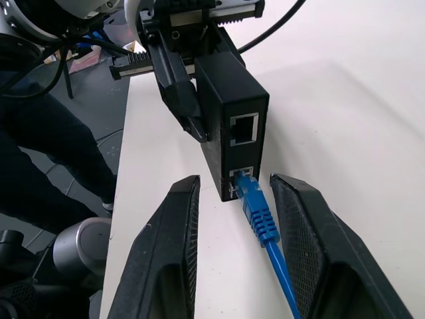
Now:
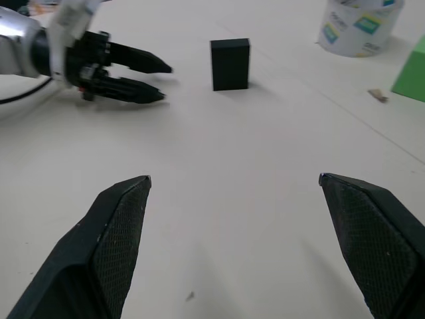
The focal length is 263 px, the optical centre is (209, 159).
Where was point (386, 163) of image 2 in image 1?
out of view
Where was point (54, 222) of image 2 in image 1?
[209, 188]
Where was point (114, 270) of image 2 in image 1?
on the gripper
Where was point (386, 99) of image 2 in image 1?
out of view
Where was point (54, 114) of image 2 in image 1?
hidden
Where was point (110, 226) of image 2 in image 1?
on the gripper
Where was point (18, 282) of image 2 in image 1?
hidden
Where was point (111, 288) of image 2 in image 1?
on the gripper
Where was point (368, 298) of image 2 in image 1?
on the gripper
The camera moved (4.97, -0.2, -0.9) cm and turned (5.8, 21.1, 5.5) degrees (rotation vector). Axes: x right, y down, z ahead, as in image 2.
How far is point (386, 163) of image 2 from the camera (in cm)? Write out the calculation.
In image 1: out of view, so can't triangulate
Depth ≈ 23.6 cm
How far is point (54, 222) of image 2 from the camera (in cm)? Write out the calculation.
In image 1: (209, 188)
Lens distortion: small
Corrected for the turn = (209, 188) rotated by (-5.8, -21.1, -5.5) degrees = (111, 223)
Disparity in x = 111 - 54 = 57 px
Pixels from centre = 111 - 209 = -98 px
Depth = (focal length × move right - pixels from centre × move ahead) / disparity = (263 × 4.97 - (-98) × (-0.9)) / 57 = (1307.11 - 88.2) / 57 = 1218.91 / 57 = 21.4 cm
